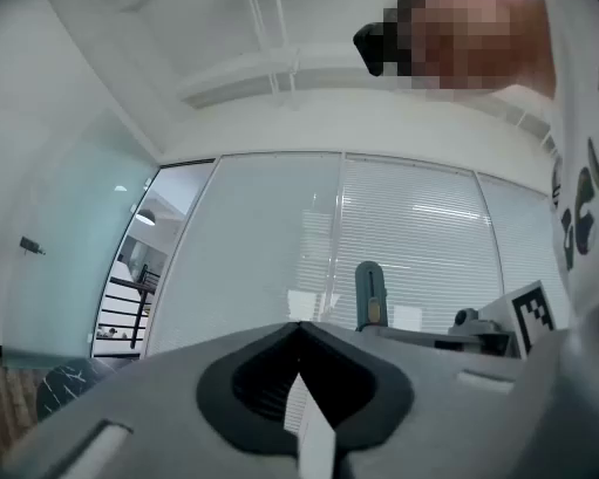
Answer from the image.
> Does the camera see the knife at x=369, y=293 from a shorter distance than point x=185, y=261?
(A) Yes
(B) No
(A) Yes
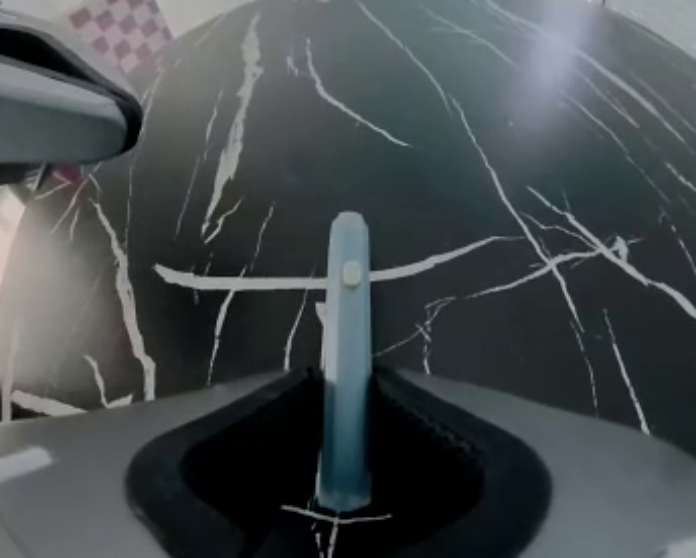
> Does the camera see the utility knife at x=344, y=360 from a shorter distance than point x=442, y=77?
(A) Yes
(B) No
(A) Yes
